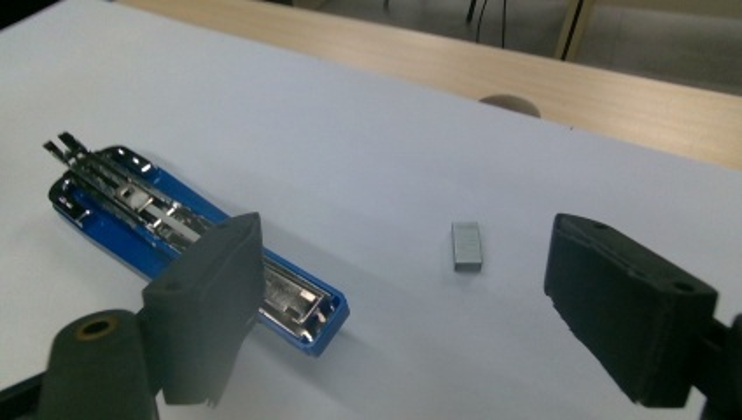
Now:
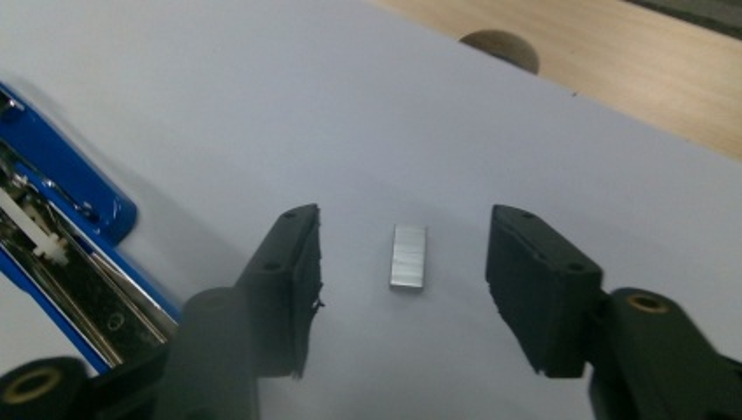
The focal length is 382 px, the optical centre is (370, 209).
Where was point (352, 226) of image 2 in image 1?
[418, 229]
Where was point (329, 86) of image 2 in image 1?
[384, 137]
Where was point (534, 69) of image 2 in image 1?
[537, 115]
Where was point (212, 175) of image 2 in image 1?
[302, 204]
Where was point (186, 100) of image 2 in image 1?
[275, 155]
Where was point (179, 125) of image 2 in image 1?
[272, 172]
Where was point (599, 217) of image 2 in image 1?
[609, 207]
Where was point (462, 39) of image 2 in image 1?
[478, 101]
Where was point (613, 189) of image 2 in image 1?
[615, 188]
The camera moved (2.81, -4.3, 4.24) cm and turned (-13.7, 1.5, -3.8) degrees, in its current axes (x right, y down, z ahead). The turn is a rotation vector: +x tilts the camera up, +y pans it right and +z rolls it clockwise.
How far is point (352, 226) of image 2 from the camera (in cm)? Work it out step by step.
In image 1: (418, 229)
Lens distortion: small
Corrected for the turn = (418, 229) rotated by (13.7, -1.5, 3.8) degrees = (410, 140)
Shift in y = 140 - 226 = -86 px
Pixels from centre = 140 - 209 = -69 px
Depth = (focal length * move down - pixels from centre * move ahead) / shift = (382 * (-4.3) - (-69) * 4.24) / (-86) = (-1642.6 - (-292.56)) / (-86) = -1350.04 / (-86) = 15.7 cm
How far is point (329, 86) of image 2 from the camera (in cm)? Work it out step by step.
In image 1: (384, 137)
Lens distortion: small
Corrected for the turn = (384, 137) rotated by (13.7, -1.5, 3.8) degrees = (383, 37)
Shift in x = 383 - 329 = 54 px
Pixels from centre = 383 - 370 = 13 px
Depth = (focal length * move right - pixels from centre * move ahead) / shift = (382 * 2.81 - 13 * 4.24) / 54 = (1073.42 - 55.12) / 54 = 1018.3 / 54 = 18.9 cm
